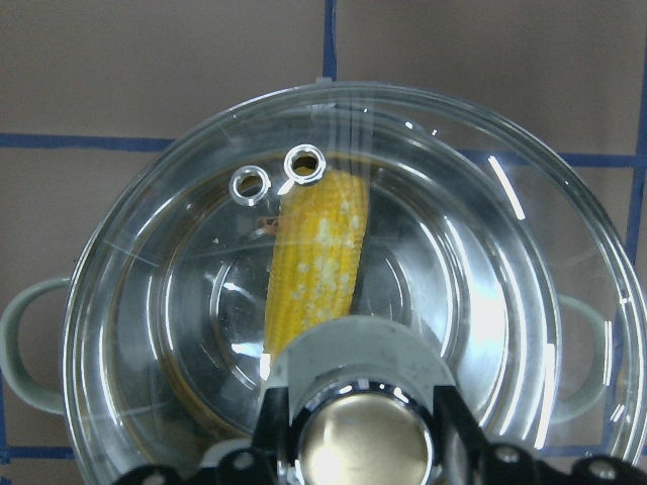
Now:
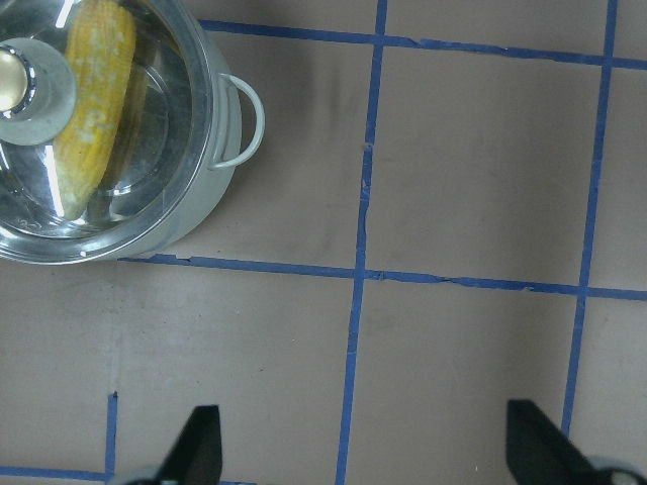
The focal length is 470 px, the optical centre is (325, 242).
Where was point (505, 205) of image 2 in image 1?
out of view
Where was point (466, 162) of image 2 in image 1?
out of view
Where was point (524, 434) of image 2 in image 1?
on the gripper
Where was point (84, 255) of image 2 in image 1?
out of view
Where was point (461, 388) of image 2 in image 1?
out of view
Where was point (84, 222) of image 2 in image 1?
hidden
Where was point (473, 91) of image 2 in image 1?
out of view
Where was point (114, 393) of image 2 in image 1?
out of view
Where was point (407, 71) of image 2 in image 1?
out of view
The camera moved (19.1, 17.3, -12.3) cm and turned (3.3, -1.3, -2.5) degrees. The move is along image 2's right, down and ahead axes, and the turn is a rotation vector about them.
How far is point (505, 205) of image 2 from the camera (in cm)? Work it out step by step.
Match in image 1: out of view, so can't triangulate
Depth by eye: about 48.4 cm
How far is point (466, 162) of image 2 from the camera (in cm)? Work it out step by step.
Match in image 1: out of view, so can't triangulate
Depth by eye: about 48.1 cm
